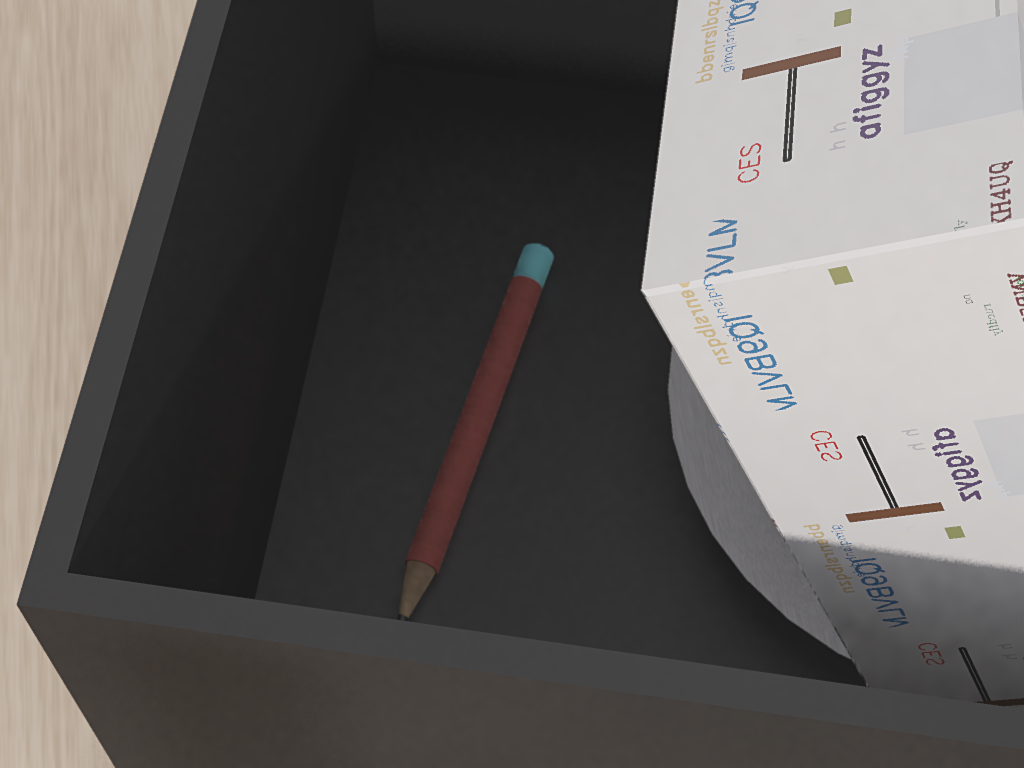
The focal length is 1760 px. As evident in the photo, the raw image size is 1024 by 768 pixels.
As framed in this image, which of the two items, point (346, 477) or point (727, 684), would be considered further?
point (346, 477)

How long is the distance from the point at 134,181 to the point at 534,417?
5.75 inches

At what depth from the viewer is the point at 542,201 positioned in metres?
0.53

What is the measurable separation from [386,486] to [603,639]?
0.07 meters

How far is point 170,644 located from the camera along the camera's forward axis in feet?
0.97

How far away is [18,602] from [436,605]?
0.626 feet

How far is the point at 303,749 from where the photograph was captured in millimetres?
337

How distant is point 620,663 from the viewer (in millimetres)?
285

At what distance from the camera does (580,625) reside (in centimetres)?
46.6

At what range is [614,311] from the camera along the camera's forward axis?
1.683 feet

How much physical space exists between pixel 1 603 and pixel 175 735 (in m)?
0.15

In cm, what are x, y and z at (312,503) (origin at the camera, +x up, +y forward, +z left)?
(-3.3, 48.1, 5.5)

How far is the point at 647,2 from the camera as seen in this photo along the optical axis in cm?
51.4

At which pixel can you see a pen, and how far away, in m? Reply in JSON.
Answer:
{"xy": [474, 426], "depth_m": 0.483}

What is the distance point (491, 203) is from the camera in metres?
0.53

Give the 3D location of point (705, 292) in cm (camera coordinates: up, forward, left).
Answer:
(1.4, 27.1, -3.0)

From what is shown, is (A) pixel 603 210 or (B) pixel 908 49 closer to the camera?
(B) pixel 908 49

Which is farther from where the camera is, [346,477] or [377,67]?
[377,67]
